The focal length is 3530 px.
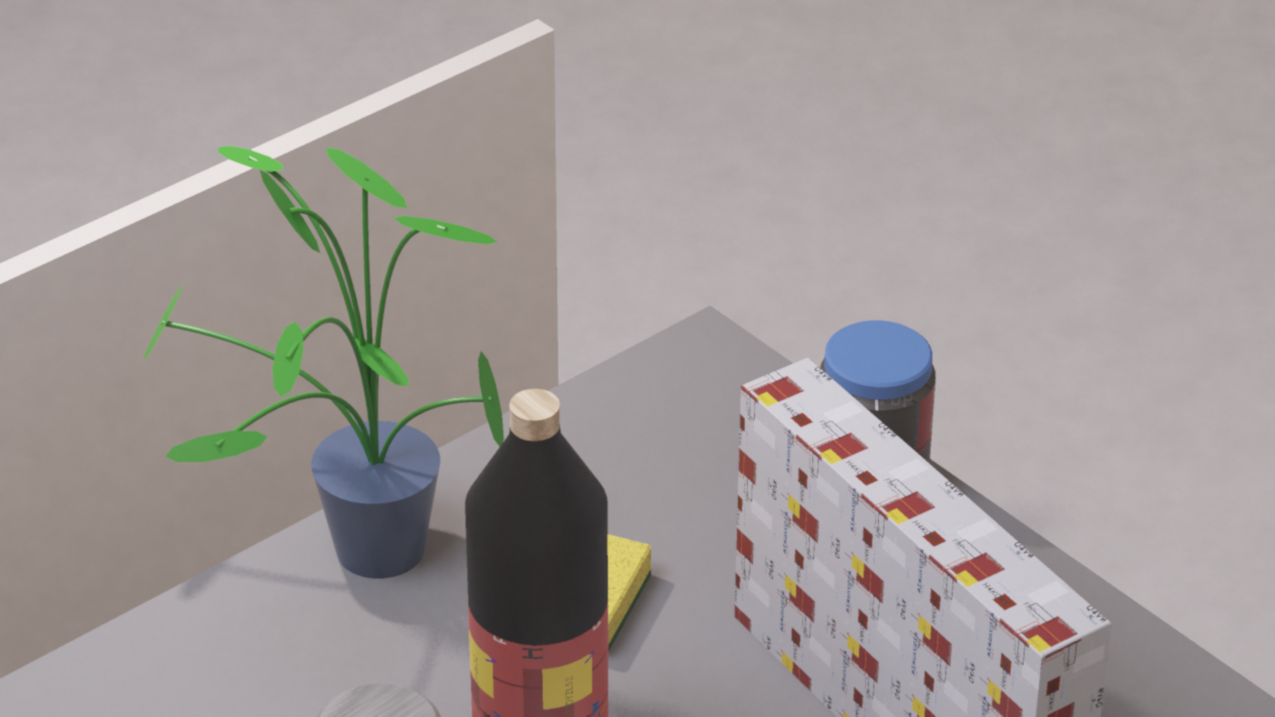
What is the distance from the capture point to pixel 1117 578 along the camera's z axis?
11.230 feet

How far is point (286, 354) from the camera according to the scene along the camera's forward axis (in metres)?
2.210

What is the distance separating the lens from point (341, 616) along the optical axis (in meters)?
2.425

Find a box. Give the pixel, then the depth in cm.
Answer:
(894, 572), 221.3 cm

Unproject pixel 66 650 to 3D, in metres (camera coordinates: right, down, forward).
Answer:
(-0.388, 0.198, 2.398)

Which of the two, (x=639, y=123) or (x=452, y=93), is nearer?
(x=452, y=93)

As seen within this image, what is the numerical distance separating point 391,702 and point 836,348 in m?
0.413

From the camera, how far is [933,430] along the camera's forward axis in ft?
11.808

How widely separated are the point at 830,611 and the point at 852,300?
148.8 centimetres

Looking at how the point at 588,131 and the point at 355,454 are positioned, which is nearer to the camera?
the point at 355,454

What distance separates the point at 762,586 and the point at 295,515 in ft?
1.854

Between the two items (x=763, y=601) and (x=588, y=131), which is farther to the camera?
(x=588, y=131)

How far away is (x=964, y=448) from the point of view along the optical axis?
3577mm

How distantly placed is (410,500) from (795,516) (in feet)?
0.917

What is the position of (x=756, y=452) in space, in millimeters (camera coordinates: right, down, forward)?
(78, 62, 2314)

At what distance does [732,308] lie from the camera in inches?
147.97

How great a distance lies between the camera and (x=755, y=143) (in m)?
4.002

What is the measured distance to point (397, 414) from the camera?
2835 mm
